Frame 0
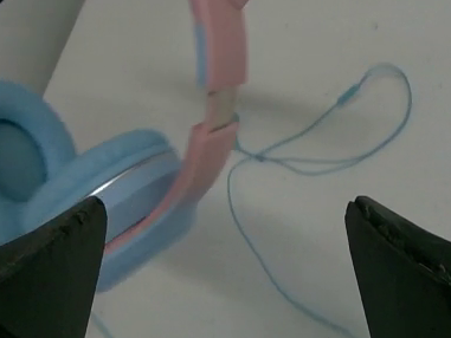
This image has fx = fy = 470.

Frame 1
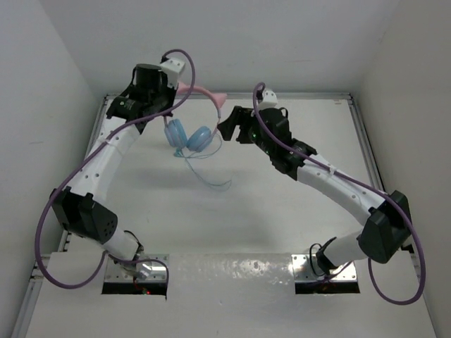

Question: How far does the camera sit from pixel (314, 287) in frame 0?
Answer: 0.405 m.

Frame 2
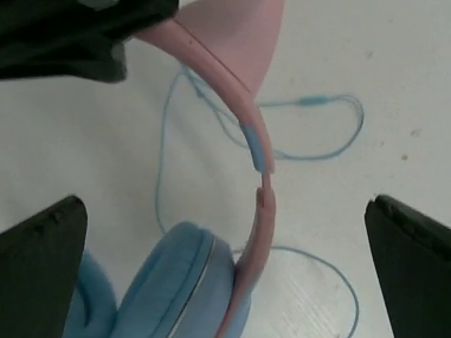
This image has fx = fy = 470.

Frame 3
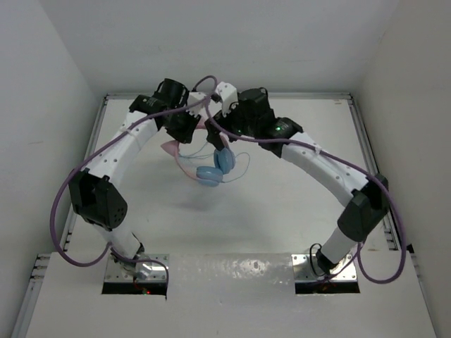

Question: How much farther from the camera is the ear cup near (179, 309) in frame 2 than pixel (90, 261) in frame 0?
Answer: 0.082 m.

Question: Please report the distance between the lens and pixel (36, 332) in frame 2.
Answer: 0.114 m.

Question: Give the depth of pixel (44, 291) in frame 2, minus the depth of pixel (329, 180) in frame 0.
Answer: -0.307 m.

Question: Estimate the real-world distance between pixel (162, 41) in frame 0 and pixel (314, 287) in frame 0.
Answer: 0.357 m.

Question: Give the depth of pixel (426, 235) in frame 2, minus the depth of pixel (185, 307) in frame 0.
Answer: -0.356 m.

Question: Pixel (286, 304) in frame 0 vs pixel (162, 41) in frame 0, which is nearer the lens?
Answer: Pixel (286, 304) in frame 0.

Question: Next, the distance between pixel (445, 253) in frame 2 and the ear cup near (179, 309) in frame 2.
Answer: 0.143 m.

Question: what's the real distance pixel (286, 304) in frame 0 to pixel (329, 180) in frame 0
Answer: 0.116 m.

